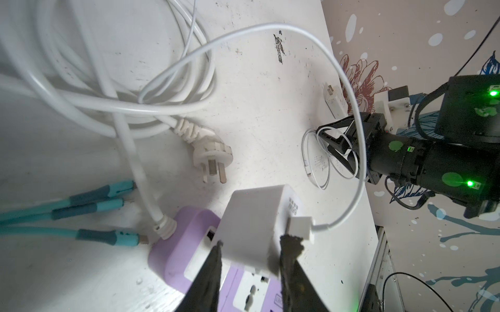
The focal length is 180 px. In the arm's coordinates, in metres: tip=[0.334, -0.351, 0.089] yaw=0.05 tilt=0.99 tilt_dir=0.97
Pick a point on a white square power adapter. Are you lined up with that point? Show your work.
White square power adapter: at (257, 221)
Where the gripper would land if lowered vertically: (243, 252)
Gap right in the picture ≈ 0.013 m
Gap up in the picture ≈ 0.013 m
Picture right, in the arm's axes = (cos(yaw), sin(yaw)) = (cos(0.05), sin(0.05)) = (0.999, 0.050)
Picture up, in the arm's axes = (-sin(yaw), cos(yaw)) = (-0.050, 0.999)
Move = gap right × picture right + gap up × picture up = 0.013 × (0.999, 0.050) + 0.013 × (-0.050, 0.999) = (0.012, 0.014) m
Goal = tip + move = (0.334, -0.351) + (0.012, 0.014) = (0.346, -0.337) m
Length of the move = √(0.012² + 0.014²) = 0.018 m
Lined up (within 0.02 m)? 0.018 < 0.02, so yes
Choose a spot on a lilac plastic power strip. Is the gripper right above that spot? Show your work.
Lilac plastic power strip: at (173, 259)
Where the gripper would land if lowered vertically: (243, 252)
Gap right in the picture ≈ -0.020 m
Gap up in the picture ≈ -0.008 m
Picture right, in the arm's axes = (cos(yaw), sin(yaw)) = (cos(0.05), sin(0.05)) = (0.999, 0.050)
Picture up, in the arm's axes = (-sin(yaw), cos(yaw)) = (-0.050, 0.999)
Move = gap right × picture right + gap up × picture up = -0.020 × (0.999, 0.050) + (-0.008) × (-0.050, 0.999) = (-0.020, -0.009) m
Goal = tip + move = (0.334, -0.351) + (-0.020, -0.009) = (0.314, -0.360) m
Length of the move = √((-0.020)² + (-0.009)²) = 0.022 m
Lined up (within 0.02 m)? 0.022 ≥ 0.02, so no
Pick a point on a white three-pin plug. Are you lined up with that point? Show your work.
White three-pin plug: at (213, 156)
Where the gripper would land if lowered vertically: (243, 252)
Gap right in the picture ≈ 0.007 m, ignoring height (the point only appears left of the landing spot because of the viewpoint)
Gap up in the picture ≈ 0.060 m
Picture right, in the arm's axes = (cos(yaw), sin(yaw)) = (cos(0.05), sin(0.05)) = (0.999, 0.050)
Picture up, in the arm's axes = (-sin(yaw), cos(yaw)) = (-0.050, 0.999)
Move = gap right × picture right + gap up × picture up = 0.007 × (0.999, 0.050) + 0.060 × (-0.050, 0.999) = (0.004, 0.060) m
Goal = tip + move = (0.334, -0.351) + (0.004, 0.060) = (0.338, -0.291) m
Length of the move = √(0.004² + 0.060²) = 0.060 m
Lined up (within 0.02 m)? 0.060 ≥ 0.02, so no
